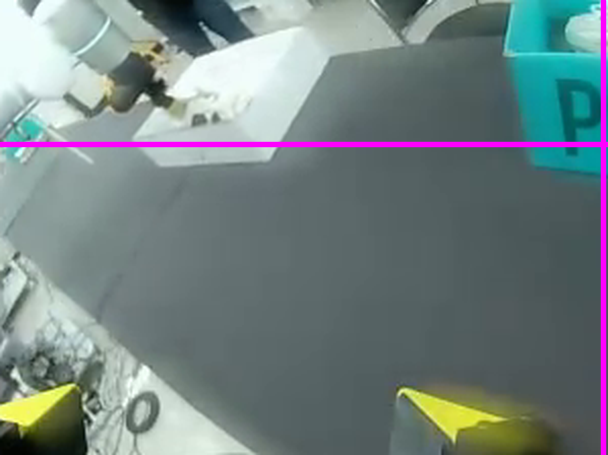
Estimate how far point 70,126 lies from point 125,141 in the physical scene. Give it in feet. roughly 3.1 feet
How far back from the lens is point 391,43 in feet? Somewhere near 7.5 feet.
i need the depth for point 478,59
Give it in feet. 2.0 feet, roughly.
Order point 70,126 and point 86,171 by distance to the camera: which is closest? Point 86,171 is closer to the camera.
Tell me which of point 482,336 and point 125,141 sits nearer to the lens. Should be point 482,336.
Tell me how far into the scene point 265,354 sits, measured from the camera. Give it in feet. The depth is 1.7 feet.
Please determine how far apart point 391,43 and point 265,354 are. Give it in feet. About 7.3 feet, straight-line.
